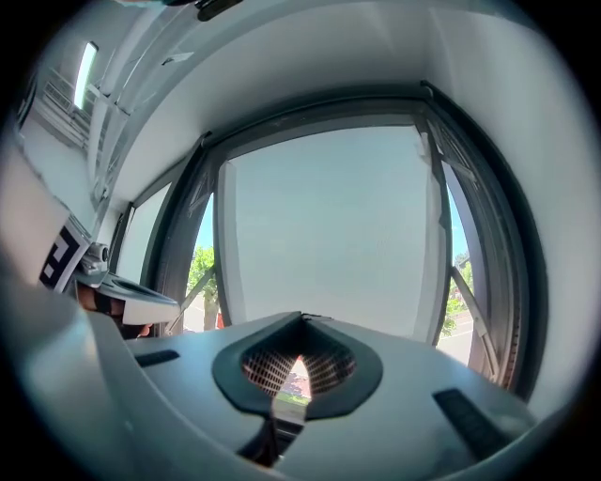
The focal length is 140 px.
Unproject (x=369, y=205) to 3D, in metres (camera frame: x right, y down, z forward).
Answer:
(0.200, -0.094, 0.386)

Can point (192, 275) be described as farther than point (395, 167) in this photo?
Yes

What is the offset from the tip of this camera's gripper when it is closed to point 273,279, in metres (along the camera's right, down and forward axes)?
(-0.088, 0.093, 0.372)

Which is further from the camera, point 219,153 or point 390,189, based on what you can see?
point 219,153

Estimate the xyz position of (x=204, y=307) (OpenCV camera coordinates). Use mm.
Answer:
(-400, 290, 485)

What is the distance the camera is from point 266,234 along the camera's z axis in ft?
1.603

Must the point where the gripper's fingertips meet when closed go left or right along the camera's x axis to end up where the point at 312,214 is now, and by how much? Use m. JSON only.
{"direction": "right", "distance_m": 0.042}

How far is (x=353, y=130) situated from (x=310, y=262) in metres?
0.470

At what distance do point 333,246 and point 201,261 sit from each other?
1.671ft

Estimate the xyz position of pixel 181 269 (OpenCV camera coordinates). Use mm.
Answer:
(-417, 111, 404)

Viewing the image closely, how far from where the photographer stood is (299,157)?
0.456m

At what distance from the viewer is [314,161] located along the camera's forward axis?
0.440 metres

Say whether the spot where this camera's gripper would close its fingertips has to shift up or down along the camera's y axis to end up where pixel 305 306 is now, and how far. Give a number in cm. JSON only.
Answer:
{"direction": "down", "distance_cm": 17.7}

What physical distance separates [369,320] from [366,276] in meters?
0.146

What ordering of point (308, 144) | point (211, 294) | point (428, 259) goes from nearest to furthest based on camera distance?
point (428, 259) < point (308, 144) < point (211, 294)

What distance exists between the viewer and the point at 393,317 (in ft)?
1.165

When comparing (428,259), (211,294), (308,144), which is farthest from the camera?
(211,294)

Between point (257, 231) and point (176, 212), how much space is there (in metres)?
0.294

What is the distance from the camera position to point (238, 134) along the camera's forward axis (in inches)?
15.97

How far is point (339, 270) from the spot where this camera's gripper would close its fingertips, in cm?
33.2

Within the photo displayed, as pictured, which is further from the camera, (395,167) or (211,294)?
(211,294)

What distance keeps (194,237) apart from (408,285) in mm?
747

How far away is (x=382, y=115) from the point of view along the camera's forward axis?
0.316 m

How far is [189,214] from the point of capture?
426 millimetres

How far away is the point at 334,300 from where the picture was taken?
41.4 centimetres

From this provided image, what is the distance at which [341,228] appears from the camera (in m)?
0.411

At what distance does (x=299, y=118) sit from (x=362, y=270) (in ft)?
1.582
